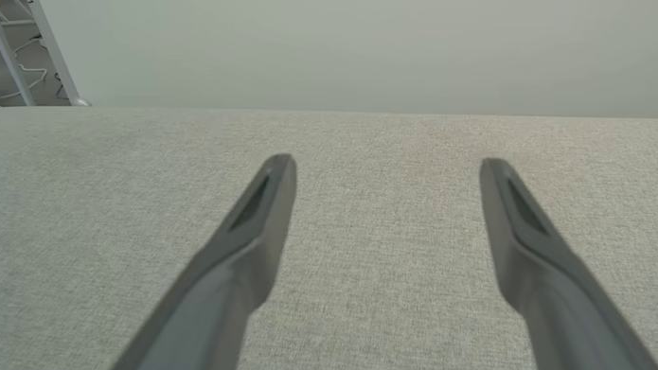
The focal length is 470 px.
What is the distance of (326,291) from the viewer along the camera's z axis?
267mm

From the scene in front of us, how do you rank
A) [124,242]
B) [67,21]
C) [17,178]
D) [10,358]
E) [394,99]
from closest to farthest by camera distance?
[10,358], [124,242], [17,178], [394,99], [67,21]

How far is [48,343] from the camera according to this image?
267 mm

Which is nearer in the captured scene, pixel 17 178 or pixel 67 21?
pixel 17 178

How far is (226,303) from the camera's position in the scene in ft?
0.25

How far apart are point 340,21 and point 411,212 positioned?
0.40m

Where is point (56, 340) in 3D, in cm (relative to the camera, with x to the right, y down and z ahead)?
(-14.4, 8.1, 26.8)

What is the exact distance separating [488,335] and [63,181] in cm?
34.4

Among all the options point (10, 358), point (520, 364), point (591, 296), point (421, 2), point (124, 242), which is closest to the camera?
point (591, 296)

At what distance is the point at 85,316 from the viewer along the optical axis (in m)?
0.28

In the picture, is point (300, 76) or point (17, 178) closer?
point (17, 178)

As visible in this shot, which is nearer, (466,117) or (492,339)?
(492,339)

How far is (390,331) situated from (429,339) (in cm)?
2.0

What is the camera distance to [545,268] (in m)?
0.07

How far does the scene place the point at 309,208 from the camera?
0.33 metres

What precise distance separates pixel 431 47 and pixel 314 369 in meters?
0.48

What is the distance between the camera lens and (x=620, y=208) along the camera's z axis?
294mm

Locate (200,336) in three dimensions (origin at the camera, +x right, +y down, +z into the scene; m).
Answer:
(-0.018, 0.021, 0.070)

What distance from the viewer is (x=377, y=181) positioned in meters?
0.35

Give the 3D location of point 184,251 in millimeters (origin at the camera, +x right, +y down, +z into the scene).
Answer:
(-90, 41, 309)

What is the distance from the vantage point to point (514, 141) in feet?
1.25

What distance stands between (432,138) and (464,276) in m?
0.16

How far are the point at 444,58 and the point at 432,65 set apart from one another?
0.067ft
